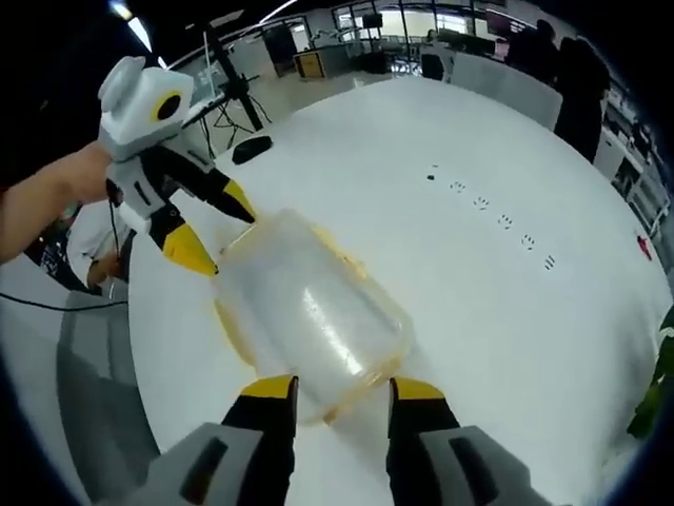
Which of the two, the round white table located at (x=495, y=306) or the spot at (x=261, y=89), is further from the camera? The spot at (x=261, y=89), I'd say.
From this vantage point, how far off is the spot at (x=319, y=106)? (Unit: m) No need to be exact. 0.52 meters from the camera.
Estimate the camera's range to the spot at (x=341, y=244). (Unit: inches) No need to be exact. 10 inches from the camera.
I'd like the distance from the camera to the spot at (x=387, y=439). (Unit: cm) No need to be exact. About 15 centimeters from the camera.
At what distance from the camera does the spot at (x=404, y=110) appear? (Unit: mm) Around 419 millimeters.
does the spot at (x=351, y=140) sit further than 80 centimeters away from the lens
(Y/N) N
